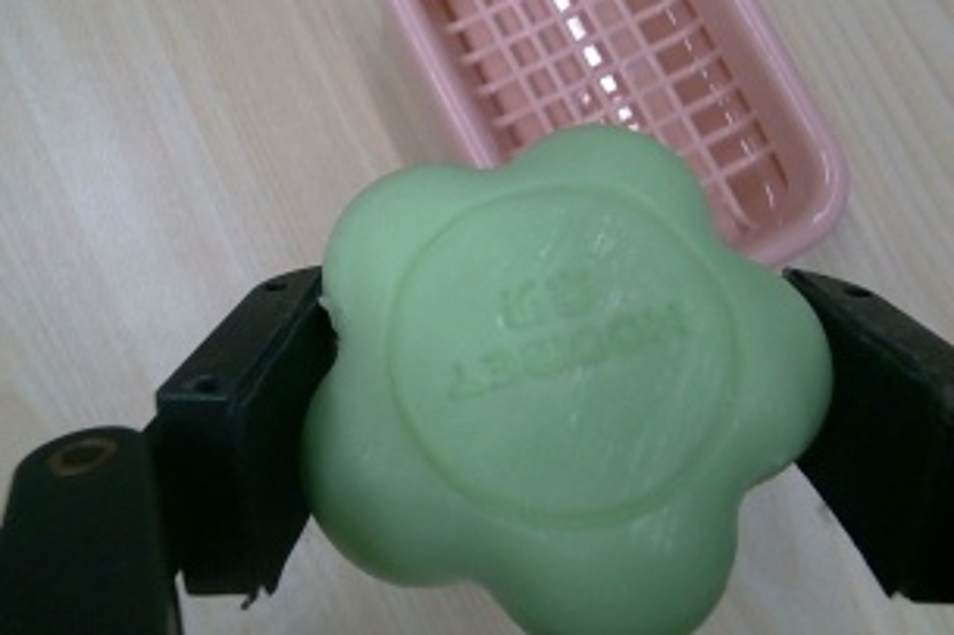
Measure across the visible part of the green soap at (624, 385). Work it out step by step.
Real size ≈ 5.5 cm
Endpoints: (339, 352), (823, 408)
Size in the image = √((823 − 339)² + (408 − 352)²) = 487 px
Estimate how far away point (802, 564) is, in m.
0.19
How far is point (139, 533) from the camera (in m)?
0.05
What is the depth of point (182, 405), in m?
0.06
